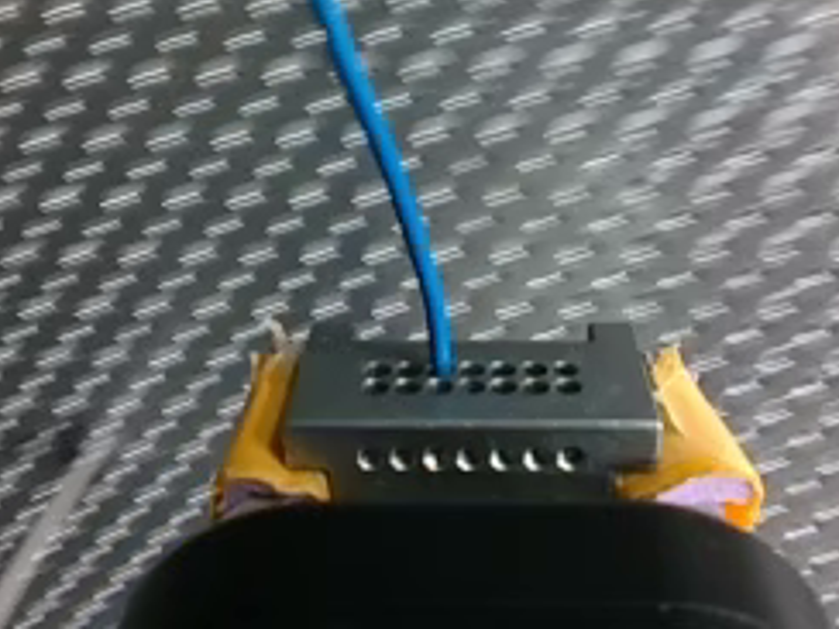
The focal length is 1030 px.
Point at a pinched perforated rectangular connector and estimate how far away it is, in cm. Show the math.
Pixel: (524, 431)
Opposite edges: (290, 412), (655, 412)
Span in pixels = 655 - 290 = 365 px
Physical span ≈ 4.3 cm
Depth = focal length * physical span / span in pixels = 1030 * 4.3 / 365 = 12.1 cm
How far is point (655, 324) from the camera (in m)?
0.324
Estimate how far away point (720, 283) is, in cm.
31.4
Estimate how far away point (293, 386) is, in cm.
13.0
